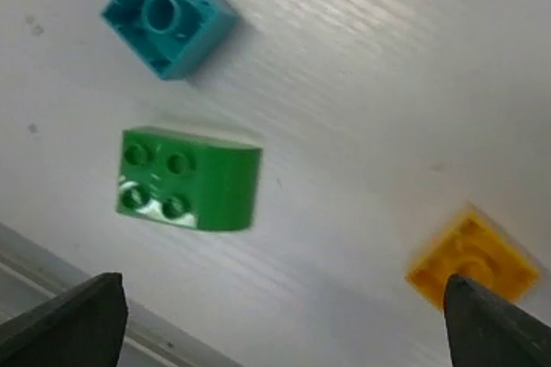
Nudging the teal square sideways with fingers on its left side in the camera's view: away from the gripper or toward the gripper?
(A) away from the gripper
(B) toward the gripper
B
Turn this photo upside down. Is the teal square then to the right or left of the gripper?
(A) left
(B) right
B
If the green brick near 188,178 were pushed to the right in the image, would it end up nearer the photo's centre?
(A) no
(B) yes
B
